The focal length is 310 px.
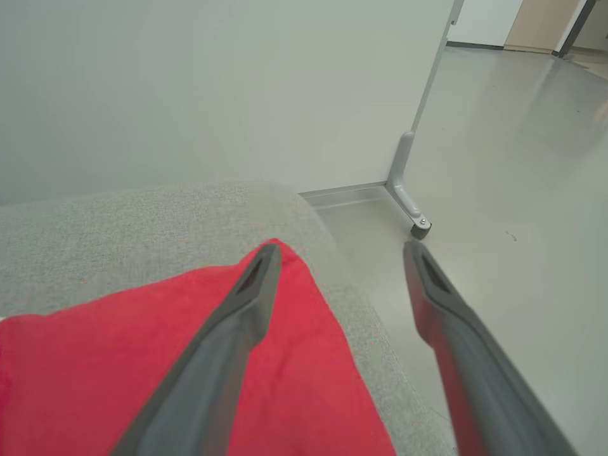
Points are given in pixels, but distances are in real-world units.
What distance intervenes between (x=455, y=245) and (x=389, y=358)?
90.7cm

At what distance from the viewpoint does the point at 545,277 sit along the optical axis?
0.969 meters

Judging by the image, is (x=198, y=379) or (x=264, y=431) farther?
(x=264, y=431)

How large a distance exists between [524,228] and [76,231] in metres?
1.334

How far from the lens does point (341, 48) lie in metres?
0.641

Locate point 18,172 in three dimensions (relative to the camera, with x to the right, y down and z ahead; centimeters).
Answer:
(-52.2, -10.2, 59.9)

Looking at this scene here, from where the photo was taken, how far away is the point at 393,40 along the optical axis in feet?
2.183

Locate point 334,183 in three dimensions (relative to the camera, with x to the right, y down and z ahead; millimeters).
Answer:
(89, -126, 891)

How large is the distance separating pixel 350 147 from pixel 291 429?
740 millimetres

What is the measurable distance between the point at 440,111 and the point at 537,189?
2.204 feet

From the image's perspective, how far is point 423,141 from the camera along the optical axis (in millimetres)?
1495

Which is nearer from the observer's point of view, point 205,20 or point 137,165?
point 205,20

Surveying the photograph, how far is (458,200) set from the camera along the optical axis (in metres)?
1.208

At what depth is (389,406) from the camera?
0.223 metres

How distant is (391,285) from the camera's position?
86.5cm

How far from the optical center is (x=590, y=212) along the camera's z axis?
121.7 cm

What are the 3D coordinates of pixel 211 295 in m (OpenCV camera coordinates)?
(-0.064, 0.047, 0.227)

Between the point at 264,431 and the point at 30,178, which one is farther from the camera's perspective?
the point at 30,178

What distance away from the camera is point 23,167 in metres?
0.597

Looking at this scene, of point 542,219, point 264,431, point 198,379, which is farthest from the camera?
point 542,219

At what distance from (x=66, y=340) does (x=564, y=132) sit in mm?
2342

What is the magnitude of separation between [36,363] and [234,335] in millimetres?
174

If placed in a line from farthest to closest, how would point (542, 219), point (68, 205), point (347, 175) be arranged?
point (542, 219) > point (347, 175) > point (68, 205)
